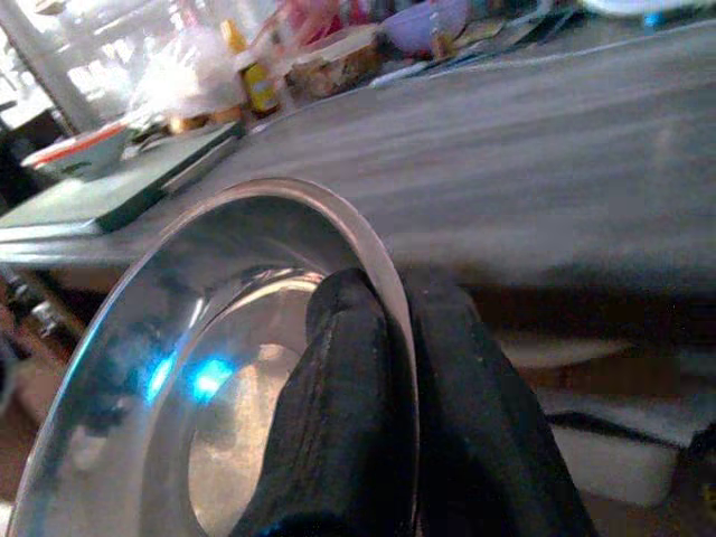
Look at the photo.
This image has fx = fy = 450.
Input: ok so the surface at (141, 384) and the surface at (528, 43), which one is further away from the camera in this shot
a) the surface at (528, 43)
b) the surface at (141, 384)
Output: a) the surface at (528, 43)
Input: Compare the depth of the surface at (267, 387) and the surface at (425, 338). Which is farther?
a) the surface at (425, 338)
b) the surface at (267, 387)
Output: b) the surface at (267, 387)
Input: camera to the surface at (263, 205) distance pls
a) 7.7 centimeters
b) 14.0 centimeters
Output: b) 14.0 centimeters
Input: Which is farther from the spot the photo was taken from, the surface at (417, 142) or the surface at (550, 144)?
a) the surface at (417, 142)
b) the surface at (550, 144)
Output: a) the surface at (417, 142)
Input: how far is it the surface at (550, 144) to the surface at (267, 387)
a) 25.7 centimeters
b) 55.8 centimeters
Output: a) 25.7 centimeters
